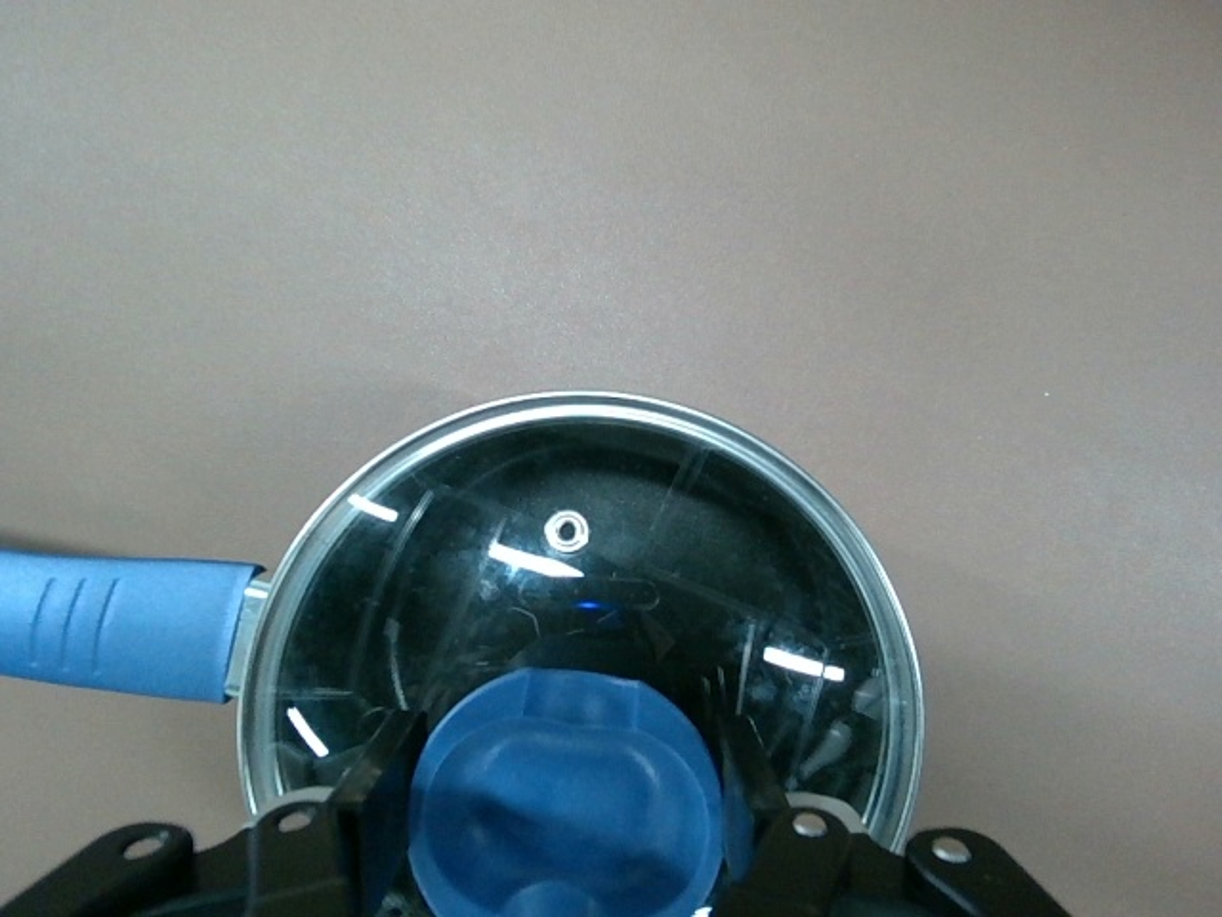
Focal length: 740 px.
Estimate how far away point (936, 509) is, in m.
0.270
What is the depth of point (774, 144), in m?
0.266
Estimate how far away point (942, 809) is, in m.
0.273
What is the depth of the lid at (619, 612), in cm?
18.2
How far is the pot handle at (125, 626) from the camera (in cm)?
19.5
